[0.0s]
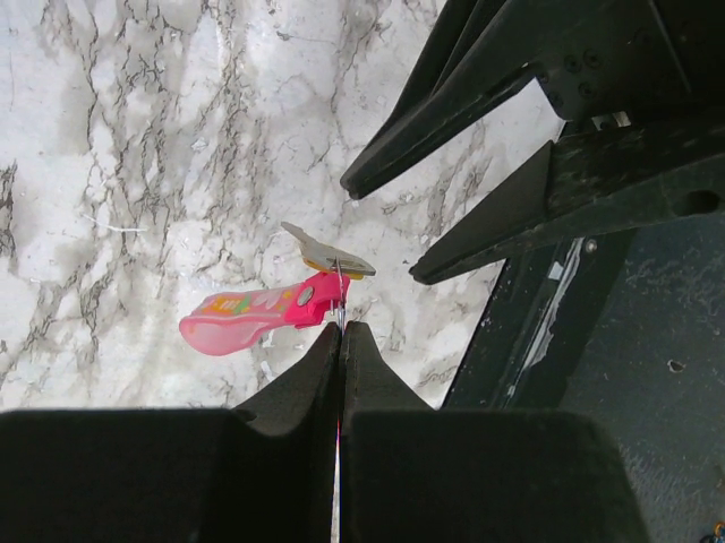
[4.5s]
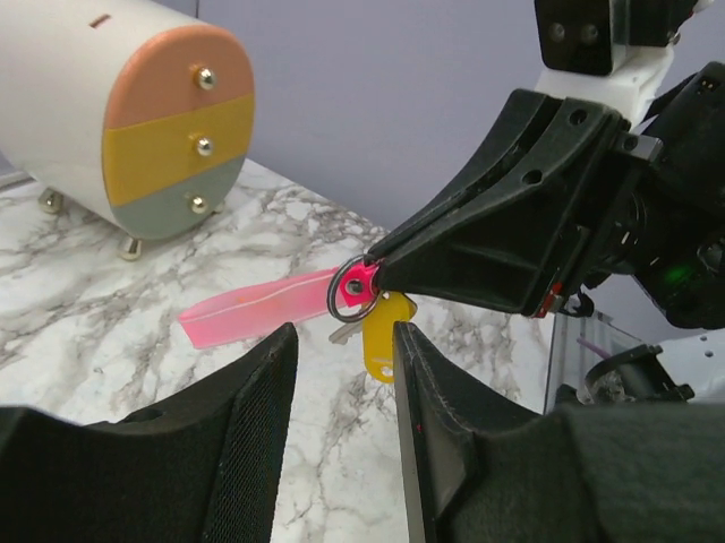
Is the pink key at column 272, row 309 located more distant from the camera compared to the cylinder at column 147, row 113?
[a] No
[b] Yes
a
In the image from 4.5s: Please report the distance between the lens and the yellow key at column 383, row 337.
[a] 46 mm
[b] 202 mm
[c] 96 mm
b
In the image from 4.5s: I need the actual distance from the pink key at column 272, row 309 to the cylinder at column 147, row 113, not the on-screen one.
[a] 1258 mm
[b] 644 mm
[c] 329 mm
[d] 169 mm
c
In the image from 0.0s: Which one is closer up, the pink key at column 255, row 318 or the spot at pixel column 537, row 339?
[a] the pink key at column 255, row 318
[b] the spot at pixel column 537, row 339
a
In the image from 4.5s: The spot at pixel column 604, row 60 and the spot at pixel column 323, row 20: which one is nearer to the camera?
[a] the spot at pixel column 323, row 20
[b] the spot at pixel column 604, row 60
b
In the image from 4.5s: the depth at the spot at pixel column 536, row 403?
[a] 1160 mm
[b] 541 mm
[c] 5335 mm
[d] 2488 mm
b
